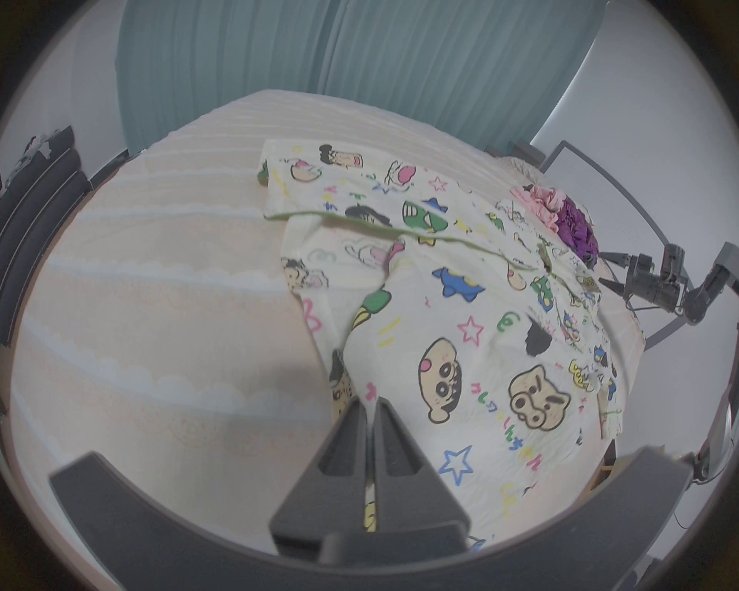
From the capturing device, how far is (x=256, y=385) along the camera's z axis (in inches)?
3.63

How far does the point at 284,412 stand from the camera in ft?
0.29

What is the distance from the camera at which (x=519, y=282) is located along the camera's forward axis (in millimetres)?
201

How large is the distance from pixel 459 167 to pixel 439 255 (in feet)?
1.49

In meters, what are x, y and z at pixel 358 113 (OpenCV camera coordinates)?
(-0.037, -0.633, 0.544)

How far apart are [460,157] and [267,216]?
677mm

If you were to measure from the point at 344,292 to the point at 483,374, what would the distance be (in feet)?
0.37

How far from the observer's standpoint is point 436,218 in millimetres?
200

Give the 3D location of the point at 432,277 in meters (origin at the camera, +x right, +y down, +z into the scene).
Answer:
(0.049, -0.014, 0.152)

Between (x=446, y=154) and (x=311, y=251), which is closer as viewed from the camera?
(x=311, y=251)

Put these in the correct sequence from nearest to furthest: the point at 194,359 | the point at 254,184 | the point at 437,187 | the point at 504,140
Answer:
the point at 194,359, the point at 254,184, the point at 437,187, the point at 504,140

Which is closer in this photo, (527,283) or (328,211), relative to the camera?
(328,211)

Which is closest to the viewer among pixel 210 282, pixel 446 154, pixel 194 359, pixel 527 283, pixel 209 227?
pixel 194 359

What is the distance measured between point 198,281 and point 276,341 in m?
0.07

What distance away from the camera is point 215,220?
0.14m

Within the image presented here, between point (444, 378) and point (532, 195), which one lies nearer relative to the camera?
point (444, 378)

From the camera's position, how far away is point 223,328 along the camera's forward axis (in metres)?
0.10

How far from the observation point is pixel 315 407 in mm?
94

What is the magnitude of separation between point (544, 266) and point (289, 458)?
16.57 inches

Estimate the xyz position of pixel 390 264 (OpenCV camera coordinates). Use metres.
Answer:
(0.017, -0.025, 0.156)

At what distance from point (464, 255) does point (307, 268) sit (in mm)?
147

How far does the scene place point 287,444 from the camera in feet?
0.26

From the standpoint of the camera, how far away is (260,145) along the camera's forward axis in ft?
0.79
